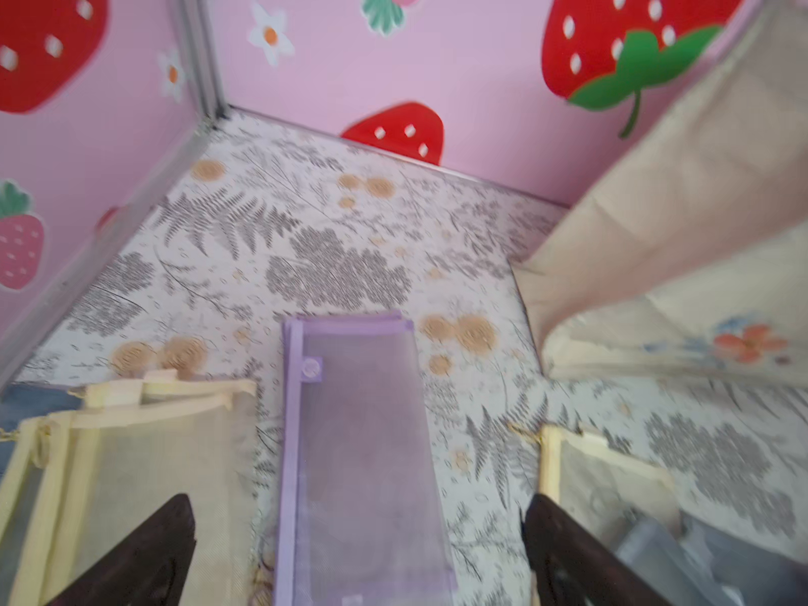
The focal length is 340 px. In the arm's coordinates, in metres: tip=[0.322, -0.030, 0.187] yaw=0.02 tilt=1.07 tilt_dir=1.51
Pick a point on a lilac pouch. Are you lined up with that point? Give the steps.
Lilac pouch: pixel (363, 546)
Where the gripper would land if lowered vertically: (330, 539)
Offset right in the picture ≈ 0.024 m
Offset up in the picture ≈ -0.004 m
Picture right, in the arm's axes = (cos(yaw), sin(yaw)) = (cos(0.02), sin(0.02)) = (1.000, 0.020)
Picture up, in the arm's axes = (-sin(yaw), cos(yaw)) = (-0.020, 1.000)
Move = offset right * picture right + offset up * picture up = 0.024 * (1.000, 0.020) + (-0.004) * (-0.020, 1.000) = (0.024, -0.004) m
Goal = tip + move = (0.322, -0.030) + (0.024, -0.004) = (0.346, -0.034) m
Distance to move = sqrt(0.024^2 + (-0.004)^2) = 0.024 m
Lined up (within 0.02 m)? 0.024 >= 0.02, so no
